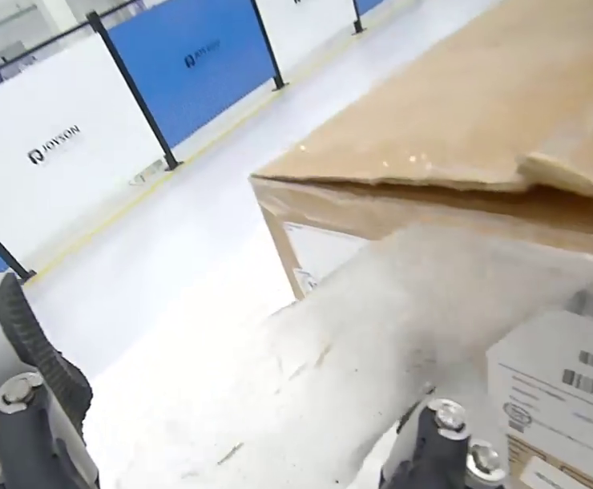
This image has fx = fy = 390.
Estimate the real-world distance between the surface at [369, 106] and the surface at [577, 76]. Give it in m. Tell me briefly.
0.086 meters or so.
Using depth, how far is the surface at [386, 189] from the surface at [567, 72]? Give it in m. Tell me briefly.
Roughly 0.082 meters.
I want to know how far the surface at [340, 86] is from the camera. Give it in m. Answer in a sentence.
The camera is 3.166 meters from the surface at [340, 86].
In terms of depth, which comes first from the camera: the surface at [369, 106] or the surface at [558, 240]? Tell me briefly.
the surface at [558, 240]
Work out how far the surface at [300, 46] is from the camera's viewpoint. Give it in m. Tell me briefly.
3.893 meters or so.
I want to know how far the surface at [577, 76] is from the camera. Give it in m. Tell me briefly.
0.154 meters from the camera.
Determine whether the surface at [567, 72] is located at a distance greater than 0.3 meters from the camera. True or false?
False
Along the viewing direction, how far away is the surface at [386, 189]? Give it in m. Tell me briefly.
Estimated at 0.146 meters.
